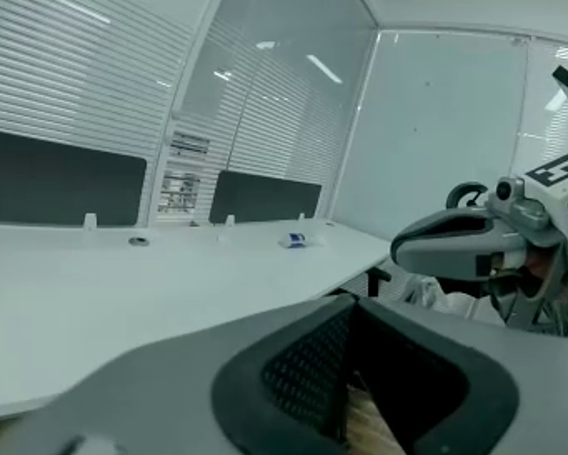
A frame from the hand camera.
[request] Which is closer to the camera if you compare the surface at (320, 279) and the surface at (270, 159)? Format: JSON
[reply] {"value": "surface at (320, 279)"}
[request] How far apart are the surface at (300, 112) and the surface at (290, 287) in real space, point to point? In inches, please. Format: JSON
[reply] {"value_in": 37.7}
[request] Straight-line distance, the surface at (438, 42) to the surface at (480, 89)? In inches, please. Format: JSON
[reply] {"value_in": 18.9}
[request] Let me know whether the surface at (438, 42) is farther from the camera than 20 in. Format: JSON
[reply] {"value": true}
[request] Work out how far the surface at (300, 112) is from the camera's viewpoint. In inches, please. Format: JSON
[reply] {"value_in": 51.2}
[request] Which is nearest the camera out of the surface at (480, 89) and the surface at (290, 287)? Format: JSON
[reply] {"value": "surface at (290, 287)"}
[request] If you measured straight from the surface at (270, 159) to the surface at (320, 279) with a ruler, what would you get? In inches, please. Format: JSON
[reply] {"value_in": 26.8}
[request] In this image, is the surface at (505, 5) over 20 in away from the camera? Format: JSON
[reply] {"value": true}
